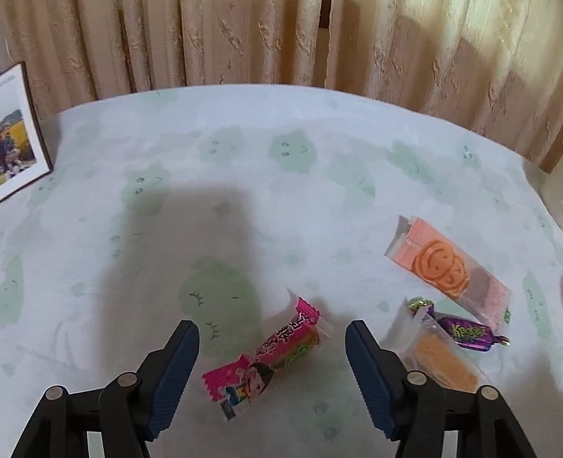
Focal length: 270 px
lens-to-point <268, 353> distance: 11.9 cm
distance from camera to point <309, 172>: 22.8 cm
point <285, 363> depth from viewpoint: 11.9 cm
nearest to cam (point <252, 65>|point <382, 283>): Point <382, 283>
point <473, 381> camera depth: 11.1 cm
